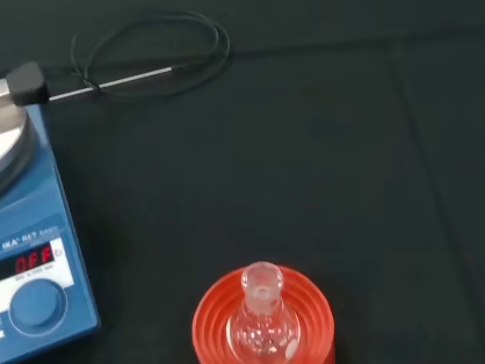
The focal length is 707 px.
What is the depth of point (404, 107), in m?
0.695
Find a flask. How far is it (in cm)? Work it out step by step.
Position in the image: (261, 318)
Endpoints: (236, 312), (295, 312)
Apparent size = 295 − 236 = 59 px
Real size ≈ 4.0 cm
Distance = focal length × real size ÷ apparent size = 707 × 4.0 ÷ 59 = 47.9 cm
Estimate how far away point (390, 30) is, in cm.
79.2
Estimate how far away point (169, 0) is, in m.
0.880
